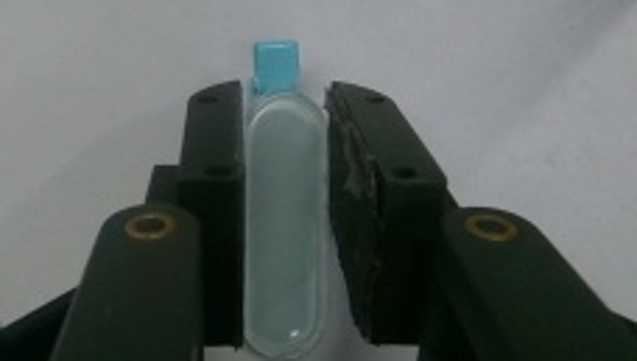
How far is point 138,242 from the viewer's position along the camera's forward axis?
0.07m

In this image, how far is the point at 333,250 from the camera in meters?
0.10

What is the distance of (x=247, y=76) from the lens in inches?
4.47

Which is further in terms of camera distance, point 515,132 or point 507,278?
point 515,132

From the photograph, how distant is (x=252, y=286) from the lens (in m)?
0.09

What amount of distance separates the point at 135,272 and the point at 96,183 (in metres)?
0.05

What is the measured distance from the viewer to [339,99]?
0.10 metres

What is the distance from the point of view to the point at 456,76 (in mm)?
119

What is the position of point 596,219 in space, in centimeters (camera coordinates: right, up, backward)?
(4.9, -0.7, -11.5)

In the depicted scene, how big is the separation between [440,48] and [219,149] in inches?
2.21

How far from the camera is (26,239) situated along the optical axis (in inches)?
4.10

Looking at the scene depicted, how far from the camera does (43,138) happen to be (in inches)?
4.27

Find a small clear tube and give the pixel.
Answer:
(286,222)

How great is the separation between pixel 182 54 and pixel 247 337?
0.06 metres

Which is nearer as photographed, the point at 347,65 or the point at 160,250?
the point at 160,250

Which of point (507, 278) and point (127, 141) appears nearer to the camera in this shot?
point (507, 278)

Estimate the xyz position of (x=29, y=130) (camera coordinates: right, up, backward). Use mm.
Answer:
(-55, 9, -109)

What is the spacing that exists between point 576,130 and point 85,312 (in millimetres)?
95
